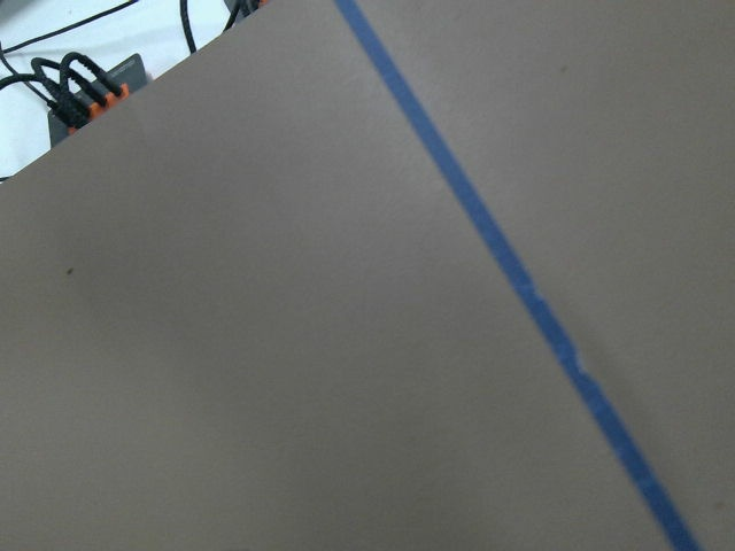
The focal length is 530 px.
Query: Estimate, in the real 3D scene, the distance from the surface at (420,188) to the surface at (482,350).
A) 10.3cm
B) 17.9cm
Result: A) 10.3cm
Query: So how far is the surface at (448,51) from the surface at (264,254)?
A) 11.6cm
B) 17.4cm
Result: B) 17.4cm
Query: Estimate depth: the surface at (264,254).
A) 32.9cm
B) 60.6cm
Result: A) 32.9cm
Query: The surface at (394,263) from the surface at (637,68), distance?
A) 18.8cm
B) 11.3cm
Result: A) 18.8cm
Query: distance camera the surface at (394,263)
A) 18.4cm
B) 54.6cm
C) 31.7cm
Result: C) 31.7cm
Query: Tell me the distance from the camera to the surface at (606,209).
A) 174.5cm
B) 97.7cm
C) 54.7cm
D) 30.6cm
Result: D) 30.6cm
